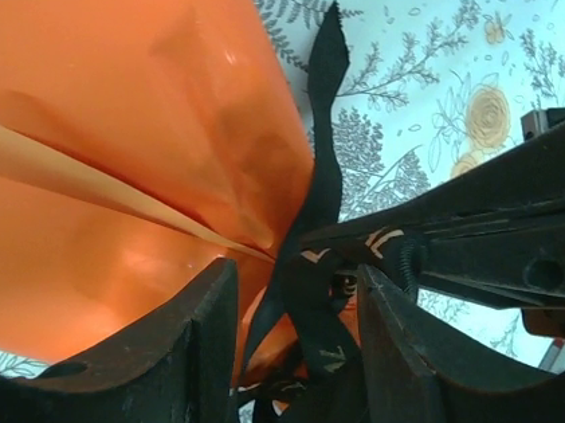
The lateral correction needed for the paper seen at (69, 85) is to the left.
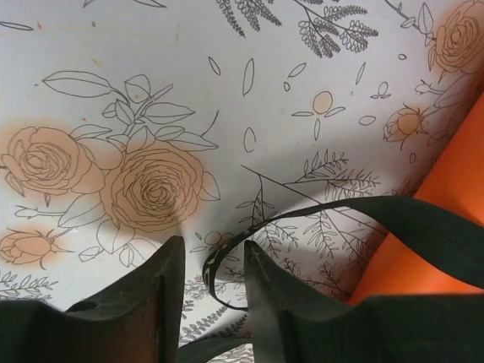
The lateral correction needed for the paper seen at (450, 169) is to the right.
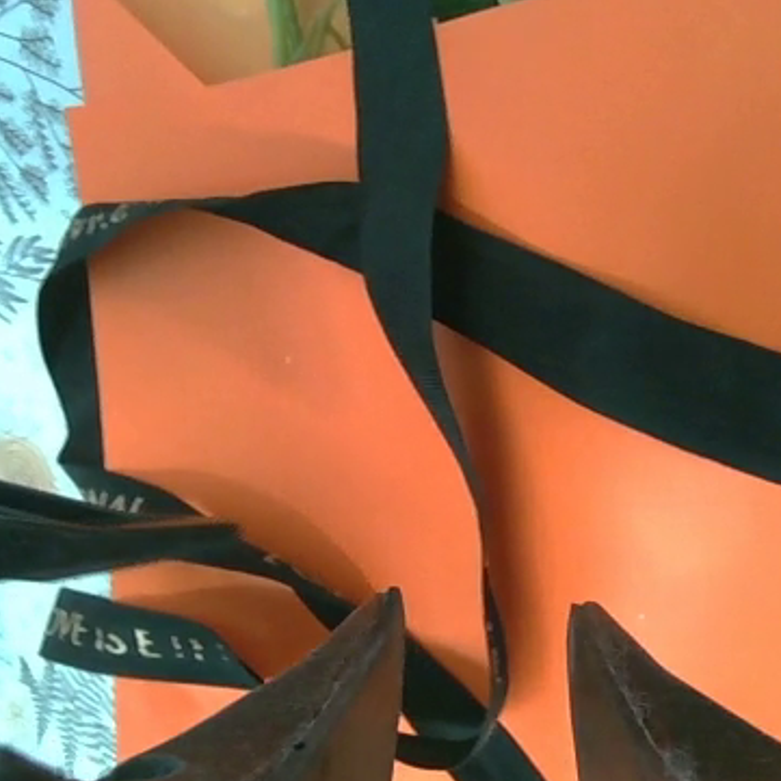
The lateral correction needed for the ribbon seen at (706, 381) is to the right.
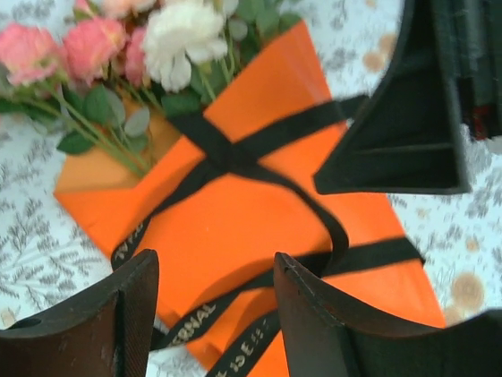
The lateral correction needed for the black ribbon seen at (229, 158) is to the right.
